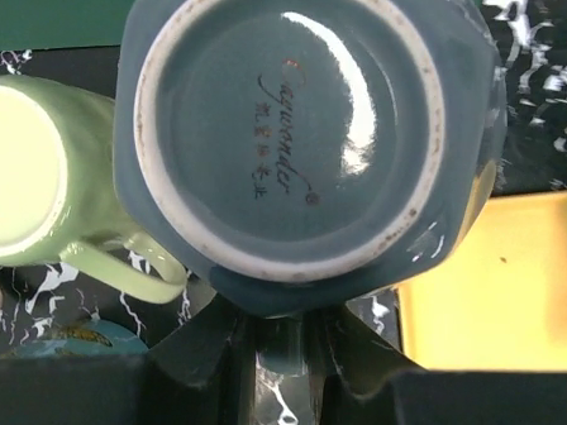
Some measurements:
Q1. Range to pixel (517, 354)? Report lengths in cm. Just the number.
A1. 24.9

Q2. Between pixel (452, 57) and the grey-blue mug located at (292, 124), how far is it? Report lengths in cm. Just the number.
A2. 2.5

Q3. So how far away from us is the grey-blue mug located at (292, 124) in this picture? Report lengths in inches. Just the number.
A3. 2.9

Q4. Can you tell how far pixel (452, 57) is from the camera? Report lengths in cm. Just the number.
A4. 7.0

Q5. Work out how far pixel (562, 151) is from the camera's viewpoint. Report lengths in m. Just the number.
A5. 0.243

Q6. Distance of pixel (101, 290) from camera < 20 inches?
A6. Yes.

